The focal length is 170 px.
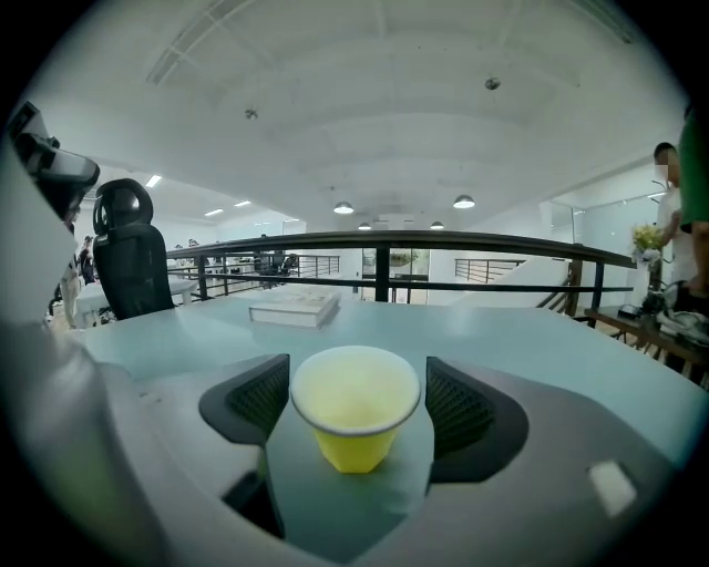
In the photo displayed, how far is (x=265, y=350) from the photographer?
0.789ft

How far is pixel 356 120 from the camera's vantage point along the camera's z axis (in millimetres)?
2542

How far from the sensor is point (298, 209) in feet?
16.22

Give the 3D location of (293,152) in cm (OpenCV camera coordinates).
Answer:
(-154.7, -303.8, 341.3)

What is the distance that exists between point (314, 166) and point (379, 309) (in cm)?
497.2

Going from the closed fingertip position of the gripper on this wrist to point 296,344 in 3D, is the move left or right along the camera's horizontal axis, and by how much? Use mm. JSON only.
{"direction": "left", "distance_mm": 97}

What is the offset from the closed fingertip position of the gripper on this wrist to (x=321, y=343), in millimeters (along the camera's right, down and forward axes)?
(-54, 67, 175)

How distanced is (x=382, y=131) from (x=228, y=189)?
10.990 ft

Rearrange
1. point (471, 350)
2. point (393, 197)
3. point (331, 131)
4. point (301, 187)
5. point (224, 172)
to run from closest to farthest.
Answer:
point (471, 350) < point (224, 172) < point (331, 131) < point (301, 187) < point (393, 197)

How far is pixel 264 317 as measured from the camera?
1.157 feet

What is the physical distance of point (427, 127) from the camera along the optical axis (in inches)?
100.50

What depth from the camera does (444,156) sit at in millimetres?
3354

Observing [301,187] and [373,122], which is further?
[301,187]

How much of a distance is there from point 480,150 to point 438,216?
10.150 ft

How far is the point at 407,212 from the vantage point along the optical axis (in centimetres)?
599.1

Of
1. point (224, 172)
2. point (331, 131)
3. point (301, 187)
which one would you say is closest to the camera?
point (224, 172)

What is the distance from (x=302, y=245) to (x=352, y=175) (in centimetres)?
475.9

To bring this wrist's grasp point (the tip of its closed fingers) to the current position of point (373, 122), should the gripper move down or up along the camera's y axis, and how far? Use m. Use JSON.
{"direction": "up", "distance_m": 3.061}

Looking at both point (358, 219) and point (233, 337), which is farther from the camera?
point (358, 219)

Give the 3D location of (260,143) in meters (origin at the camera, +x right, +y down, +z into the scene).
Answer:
(-2.010, -2.805, 2.698)

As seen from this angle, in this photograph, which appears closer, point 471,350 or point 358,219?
point 471,350

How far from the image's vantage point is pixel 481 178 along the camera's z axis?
3.89 metres

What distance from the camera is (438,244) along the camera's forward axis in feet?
2.19

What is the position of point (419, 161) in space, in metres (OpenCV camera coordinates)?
(1.633, -2.989, 3.700)

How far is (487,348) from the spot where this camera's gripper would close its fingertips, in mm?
302

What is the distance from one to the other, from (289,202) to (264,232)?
1.94 m

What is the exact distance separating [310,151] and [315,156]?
0.24m
